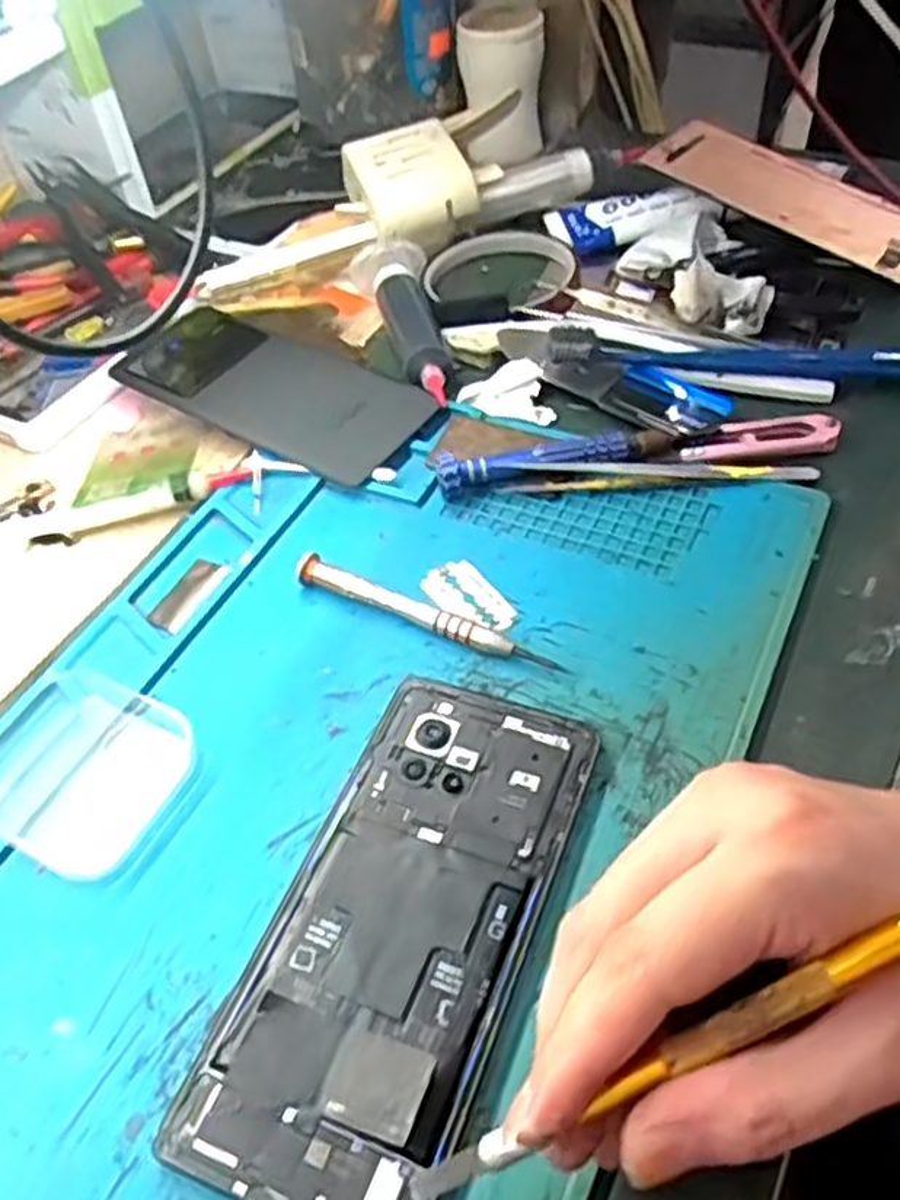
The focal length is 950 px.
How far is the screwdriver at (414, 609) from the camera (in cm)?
36.1
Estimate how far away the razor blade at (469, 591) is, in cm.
36.8
